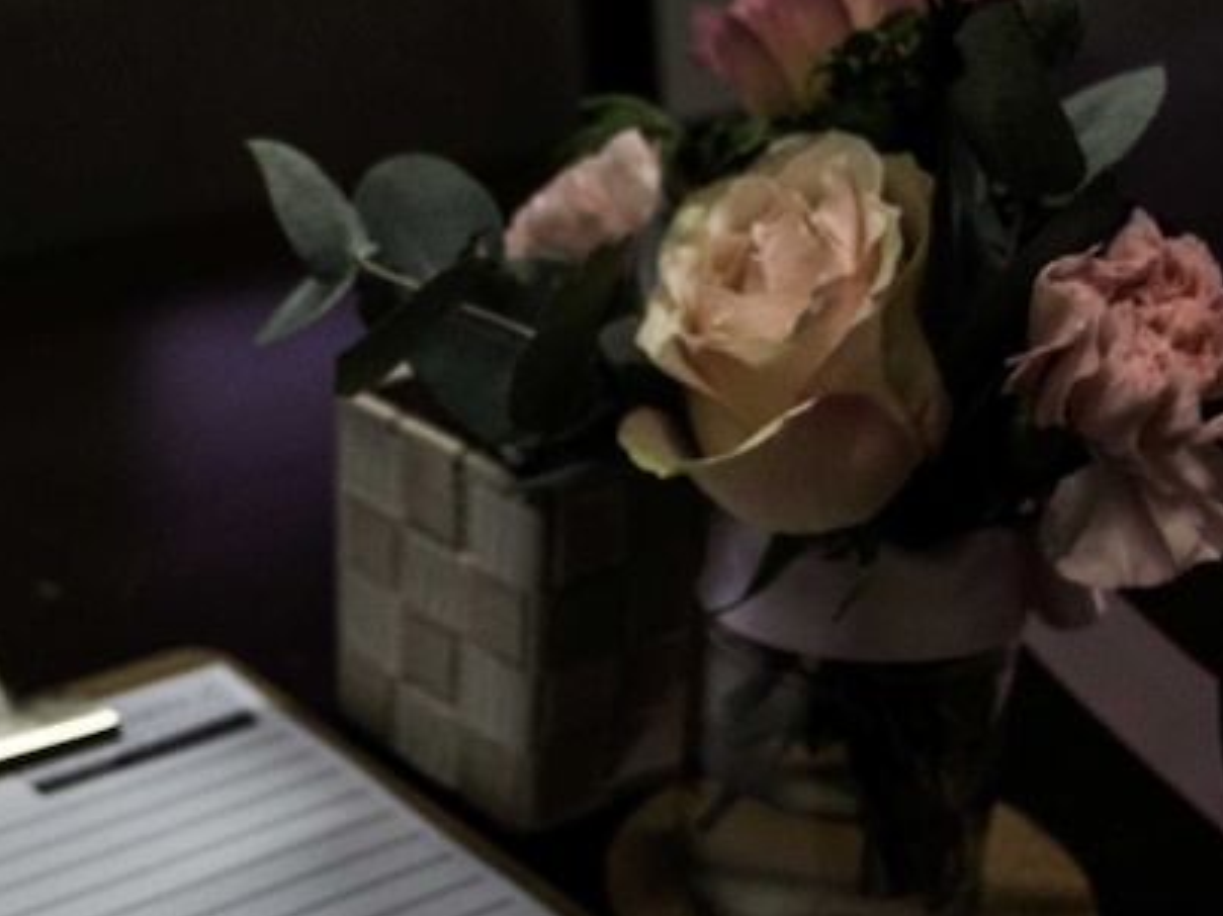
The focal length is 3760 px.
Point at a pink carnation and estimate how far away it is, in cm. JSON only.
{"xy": [1145, 404], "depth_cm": 73.4}
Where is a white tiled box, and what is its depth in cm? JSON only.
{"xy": [511, 614], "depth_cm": 86.3}
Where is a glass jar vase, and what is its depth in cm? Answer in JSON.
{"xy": [848, 750], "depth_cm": 81.7}
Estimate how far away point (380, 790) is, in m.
0.91
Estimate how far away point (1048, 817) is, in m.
0.91
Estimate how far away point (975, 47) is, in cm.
74.8
